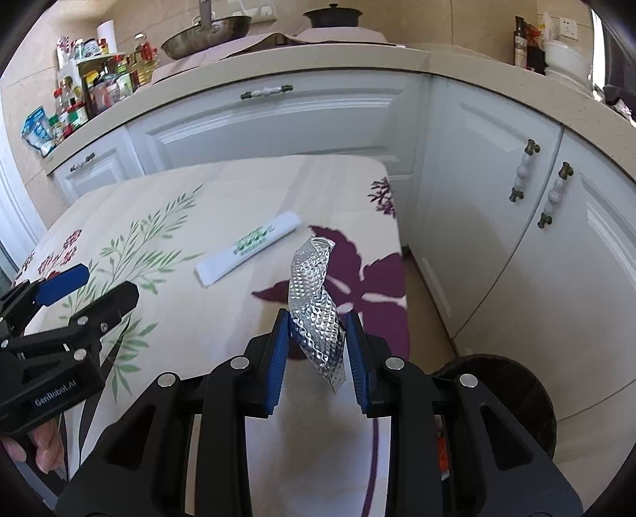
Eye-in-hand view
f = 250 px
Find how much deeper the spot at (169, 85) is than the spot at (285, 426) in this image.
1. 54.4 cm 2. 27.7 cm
2
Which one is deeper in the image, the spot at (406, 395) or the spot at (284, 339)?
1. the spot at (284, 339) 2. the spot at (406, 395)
1
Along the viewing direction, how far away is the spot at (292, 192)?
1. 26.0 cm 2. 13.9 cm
1
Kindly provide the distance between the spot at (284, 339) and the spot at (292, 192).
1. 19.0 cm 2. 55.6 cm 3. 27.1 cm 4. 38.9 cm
1
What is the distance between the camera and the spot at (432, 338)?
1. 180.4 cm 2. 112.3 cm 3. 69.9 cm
3
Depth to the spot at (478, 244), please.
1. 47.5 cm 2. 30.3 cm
1
